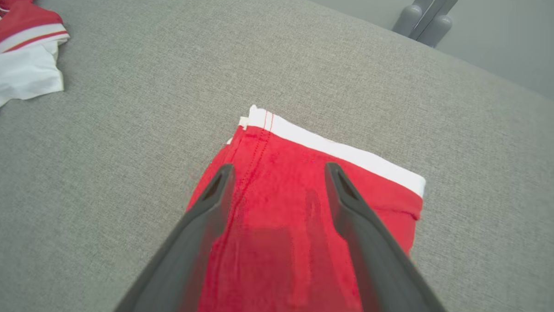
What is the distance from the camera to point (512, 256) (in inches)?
7.54

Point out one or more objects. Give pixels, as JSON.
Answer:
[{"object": "folded red shorts", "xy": [279, 194]}]

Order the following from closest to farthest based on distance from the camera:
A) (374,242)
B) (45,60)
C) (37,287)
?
(374,242)
(37,287)
(45,60)

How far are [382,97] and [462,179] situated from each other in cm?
10.7

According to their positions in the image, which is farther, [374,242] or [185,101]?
[185,101]

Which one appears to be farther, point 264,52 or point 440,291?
point 264,52

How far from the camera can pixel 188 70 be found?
0.235m

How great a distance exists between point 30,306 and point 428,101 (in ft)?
1.384

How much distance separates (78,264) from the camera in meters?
0.181

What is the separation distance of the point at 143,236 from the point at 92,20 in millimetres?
269

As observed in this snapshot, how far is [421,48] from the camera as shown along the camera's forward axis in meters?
0.276

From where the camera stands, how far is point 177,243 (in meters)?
0.068

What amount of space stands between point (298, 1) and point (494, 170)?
288 millimetres

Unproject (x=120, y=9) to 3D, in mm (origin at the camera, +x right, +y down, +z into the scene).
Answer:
(-195, -182, 265)

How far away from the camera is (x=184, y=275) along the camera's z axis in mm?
62

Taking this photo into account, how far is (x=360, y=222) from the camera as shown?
0.077 m

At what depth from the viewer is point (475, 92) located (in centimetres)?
25.3

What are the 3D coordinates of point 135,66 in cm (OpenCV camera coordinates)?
(-15.1, -9.6, 23.5)
